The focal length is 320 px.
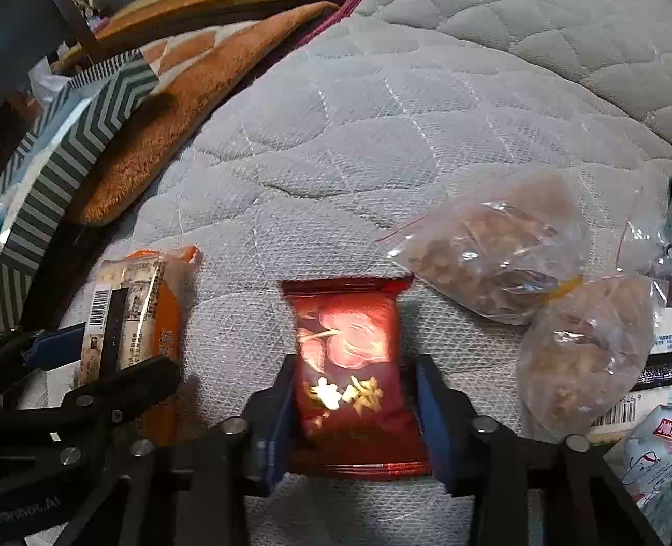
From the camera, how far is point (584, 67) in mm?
175

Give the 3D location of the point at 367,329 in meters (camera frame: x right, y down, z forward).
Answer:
(0.011, 0.019, 0.108)

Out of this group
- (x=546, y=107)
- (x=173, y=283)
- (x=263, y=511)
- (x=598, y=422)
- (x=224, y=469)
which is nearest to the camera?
(x=224, y=469)

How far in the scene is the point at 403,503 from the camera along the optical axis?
102 millimetres

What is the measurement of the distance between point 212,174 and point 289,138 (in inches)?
2.08

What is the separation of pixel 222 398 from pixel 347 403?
63 millimetres

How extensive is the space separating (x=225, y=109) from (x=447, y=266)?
197 mm

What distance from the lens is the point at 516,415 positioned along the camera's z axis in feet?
0.35

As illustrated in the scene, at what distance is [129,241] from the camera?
0.18 meters

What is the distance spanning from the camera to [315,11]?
0.25 meters

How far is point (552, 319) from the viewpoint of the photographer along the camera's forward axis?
0.267 feet

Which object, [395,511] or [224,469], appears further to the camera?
[395,511]

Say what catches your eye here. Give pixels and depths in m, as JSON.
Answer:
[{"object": "quilted mattress", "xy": [454, 97], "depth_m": 0.178}, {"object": "red snack packet", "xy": [350, 361], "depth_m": 0.104}]

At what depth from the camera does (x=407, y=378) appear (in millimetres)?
115

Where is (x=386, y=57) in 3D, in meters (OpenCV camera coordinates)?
(0.037, -0.168, 0.206)

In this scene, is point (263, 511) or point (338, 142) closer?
point (263, 511)

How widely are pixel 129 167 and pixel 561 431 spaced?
27.0cm

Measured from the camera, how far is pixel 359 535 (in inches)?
3.89
